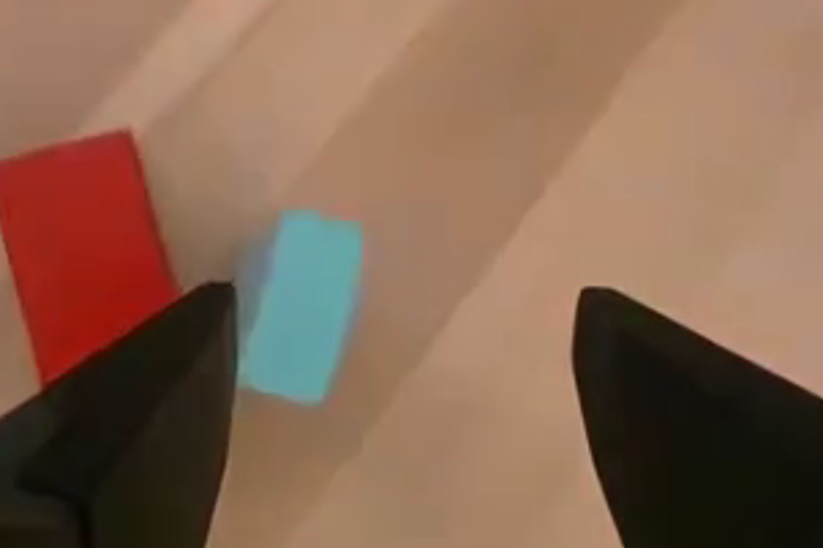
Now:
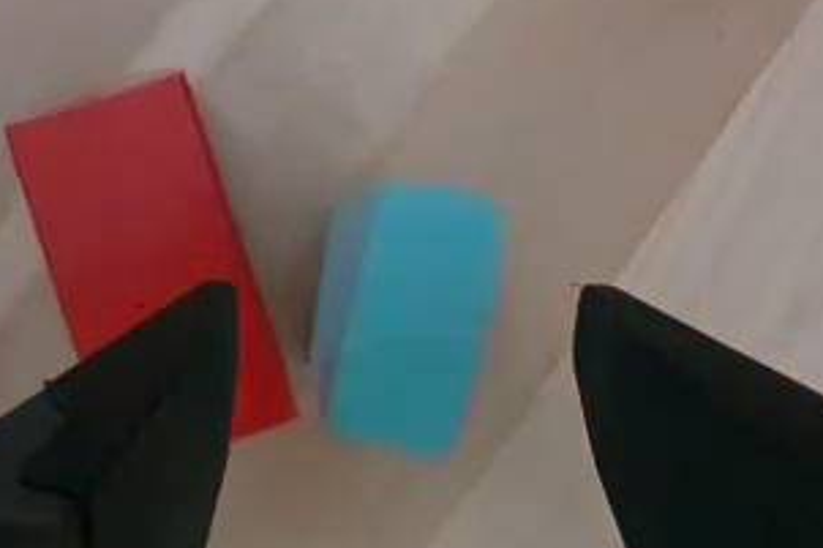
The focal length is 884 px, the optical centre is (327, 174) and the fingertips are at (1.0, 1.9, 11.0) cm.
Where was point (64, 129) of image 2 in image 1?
[32, 168]
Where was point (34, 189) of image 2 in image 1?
[5, 214]
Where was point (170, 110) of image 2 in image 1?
[117, 158]
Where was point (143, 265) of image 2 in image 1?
[93, 276]
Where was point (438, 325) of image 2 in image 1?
[322, 322]
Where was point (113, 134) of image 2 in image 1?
[73, 174]
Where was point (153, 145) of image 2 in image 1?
[105, 184]
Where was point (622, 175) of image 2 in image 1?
[467, 223]
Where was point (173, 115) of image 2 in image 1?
[119, 163]
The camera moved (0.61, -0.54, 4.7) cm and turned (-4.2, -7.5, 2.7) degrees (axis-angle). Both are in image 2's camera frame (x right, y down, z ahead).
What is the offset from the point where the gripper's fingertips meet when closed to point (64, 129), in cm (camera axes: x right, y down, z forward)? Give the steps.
Match in image 1: (32, 168)
Lens distortion: small
Corrected for the turn = (32, 168) rotated by (4.2, 7.5, -2.7) degrees = (154, 115)
Parallax in x = 154 - 64 = 90 px
Pixels from centre = 154 - 327 = -173 px
Depth = (focal length · move right - pixels from centre · move ahead) / parallax = (884 · 0.61 - (-173) · 4.7) / 90 = (539.24 - (-813.1)) / 90 = 1352.34 / 90 = 15.0 cm
Right of the camera = (x - centre x) · depth / focal length = (64 - 327) · 15.0 / 884 = -4.5 cm
Down from the camera = (y - centre y) · depth / focal length = (129 - 174) · 15.0 / 884 = -0.8 cm
Offset = (right, down, depth) - fingertips = (-4.5, -0.8, 15.0) - (1.0, 1.9, 11.0) = (-5.5, -2.7, 4.0) cm
Is that point where the fingertips would close? no
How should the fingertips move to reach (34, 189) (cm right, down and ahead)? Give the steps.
Match in image 1: (5, 214)
Lens distortion: small
Corrected for the turn = (5, 214) rotated by (4.2, 7.5, -2.7) degrees = (132, 161)
Parallax in x = 132 - 34 = 98 px
Pixels from centre = 132 - 327 = -195 px
Depth = (focal length · move right - pixels from centre · move ahead) / parallax = (884 · 0.61 - (-195) · 4.7) / 98 = (539.24 - (-916.5)) / 98 = 1455.74 / 98 = 14.9 cm
Right of the camera = (x - centre x) · depth / focal length = (34 - 327) · 14.9 / 884 = -4.9 cm
Down from the camera = (y - centre y) · depth / focal length = (189 - 174) · 14.9 / 884 = 0.3 cm
Offset = (right, down, depth) - fingertips = (-4.9, 0.3, 14.9) - (1.0, 1.9, 11.0) = (-5.9, -1.6, 3.9) cm
Is that point where the fingertips would close? no
